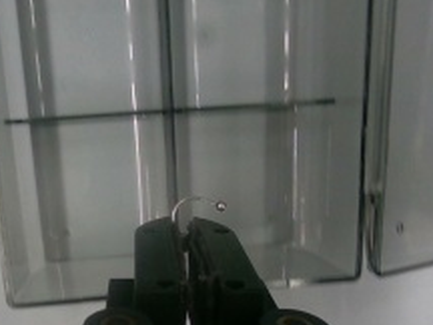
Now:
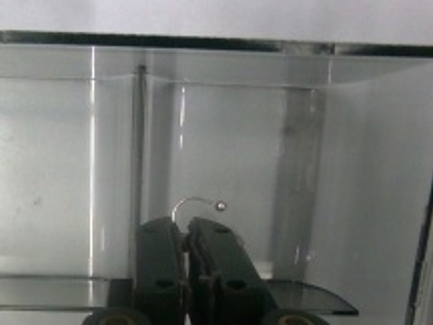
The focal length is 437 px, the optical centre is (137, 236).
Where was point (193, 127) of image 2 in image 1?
out of view
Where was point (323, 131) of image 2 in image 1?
out of view
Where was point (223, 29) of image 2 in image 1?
out of view
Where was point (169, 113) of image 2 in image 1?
out of view
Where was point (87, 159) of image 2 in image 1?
out of view
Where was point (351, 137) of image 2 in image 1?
out of view
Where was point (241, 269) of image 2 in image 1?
on the gripper
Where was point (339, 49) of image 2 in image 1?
out of view
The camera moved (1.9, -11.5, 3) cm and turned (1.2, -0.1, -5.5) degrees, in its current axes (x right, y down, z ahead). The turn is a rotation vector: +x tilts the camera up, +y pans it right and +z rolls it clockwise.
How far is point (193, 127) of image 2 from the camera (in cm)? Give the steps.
Match in image 1: out of view, so can't triangulate
Depth by eye ≈ 12.6 cm
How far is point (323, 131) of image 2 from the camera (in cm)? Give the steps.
Match in image 1: out of view, so can't triangulate
Depth by eye ≈ 12.7 cm
